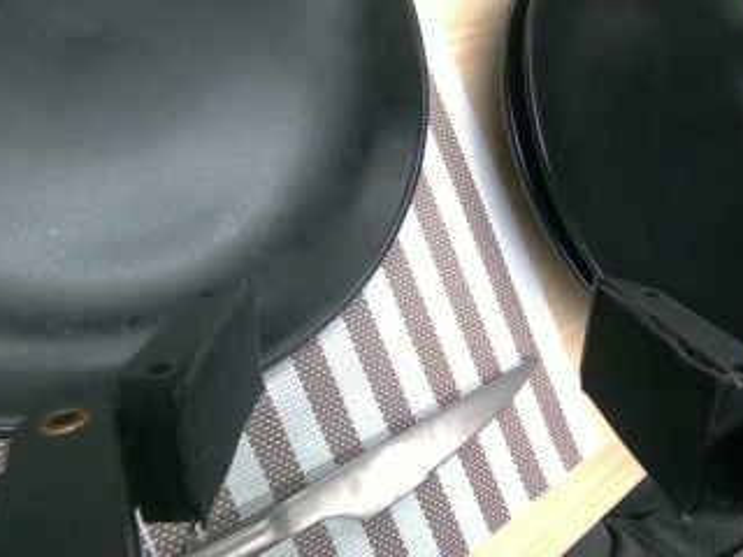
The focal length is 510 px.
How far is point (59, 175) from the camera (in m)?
0.139
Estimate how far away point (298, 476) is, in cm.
16.6
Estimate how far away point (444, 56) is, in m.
0.216
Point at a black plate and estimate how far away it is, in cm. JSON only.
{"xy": [145, 152], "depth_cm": 15.0}
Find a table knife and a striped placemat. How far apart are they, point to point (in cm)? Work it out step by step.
Table knife: pixel (363, 488), depth ≈ 17.3 cm
Striped placemat: pixel (444, 321), depth ≈ 19.9 cm
Gap in the image plane ≈ 6.4 cm
Depth gap = 19.9 - 17.3 = 2.6 cm
Distance = √(gap in the image plane² + depth gap²) = √(6.4² + 2.6²) = 6.9 cm
